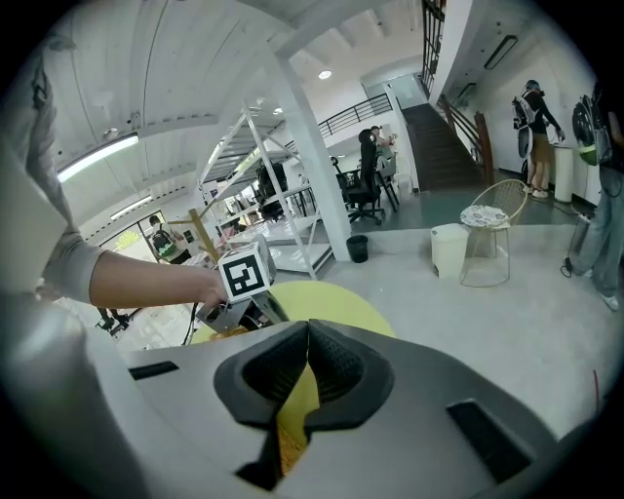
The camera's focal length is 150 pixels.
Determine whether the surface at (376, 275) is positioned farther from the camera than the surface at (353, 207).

nope

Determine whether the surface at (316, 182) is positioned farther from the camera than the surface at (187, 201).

nope

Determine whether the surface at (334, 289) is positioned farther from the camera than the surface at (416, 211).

nope

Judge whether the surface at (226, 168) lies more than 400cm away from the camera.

nope

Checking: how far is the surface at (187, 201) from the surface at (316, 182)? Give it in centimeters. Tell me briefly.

distance from the surface at (187, 201) to the surface at (316, 182) is roughly 544cm

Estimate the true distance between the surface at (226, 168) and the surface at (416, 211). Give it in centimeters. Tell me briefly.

Between the surface at (226, 168) and the surface at (416, 211), the distance is 302cm.

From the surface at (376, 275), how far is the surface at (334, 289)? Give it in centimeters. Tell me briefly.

From the surface at (376, 275) to the surface at (334, 289) it is 122cm.

